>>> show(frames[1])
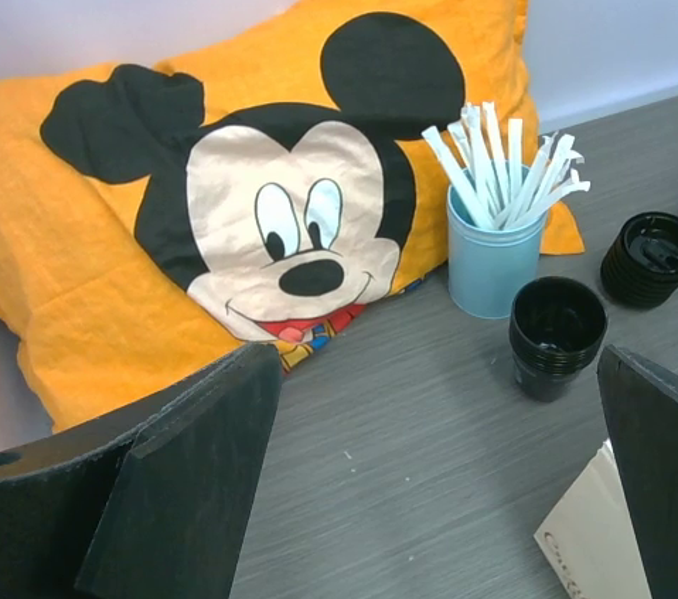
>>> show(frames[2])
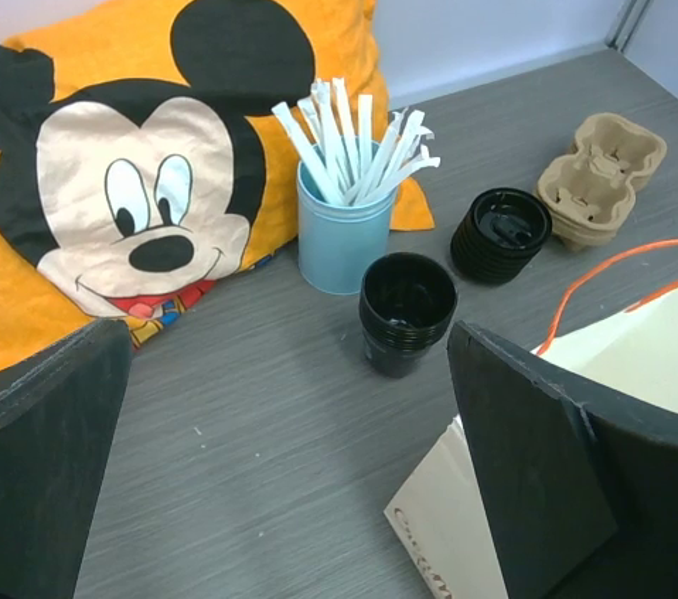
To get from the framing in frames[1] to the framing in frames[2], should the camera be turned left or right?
right
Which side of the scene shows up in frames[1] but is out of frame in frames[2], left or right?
left
